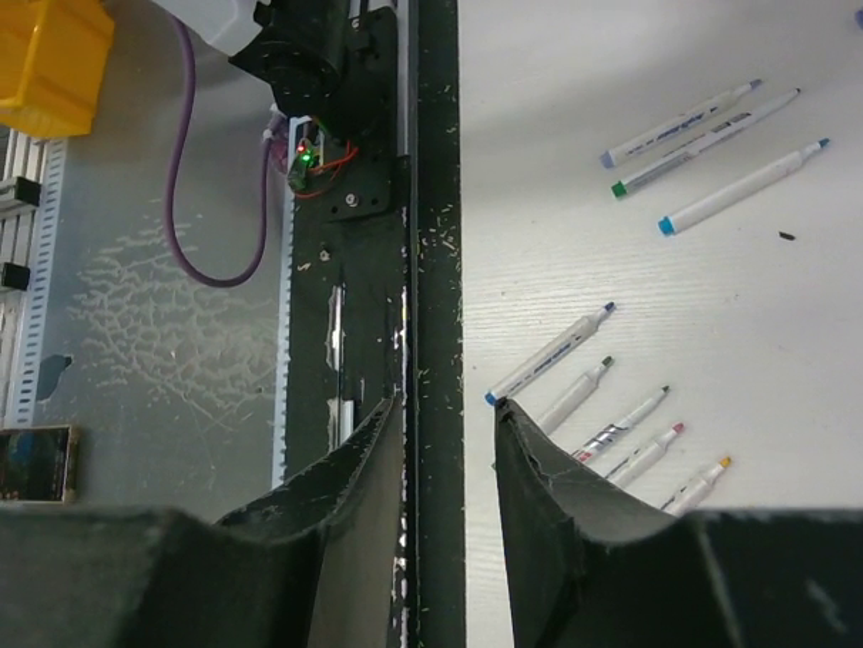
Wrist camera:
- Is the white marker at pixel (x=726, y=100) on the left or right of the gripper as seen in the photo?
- right
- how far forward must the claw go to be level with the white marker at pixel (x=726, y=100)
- 28.3 centimeters
